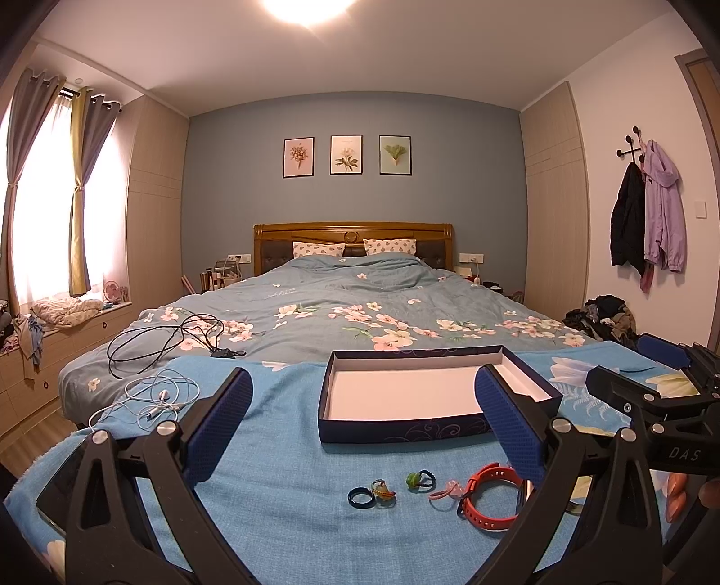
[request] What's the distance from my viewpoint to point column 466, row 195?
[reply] 240 cm
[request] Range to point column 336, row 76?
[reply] 193 cm
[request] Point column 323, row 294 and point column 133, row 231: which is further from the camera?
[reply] point column 133, row 231
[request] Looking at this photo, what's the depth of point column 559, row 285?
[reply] 196 cm
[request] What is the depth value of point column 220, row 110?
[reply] 223 cm
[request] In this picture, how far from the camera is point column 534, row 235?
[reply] 232 cm
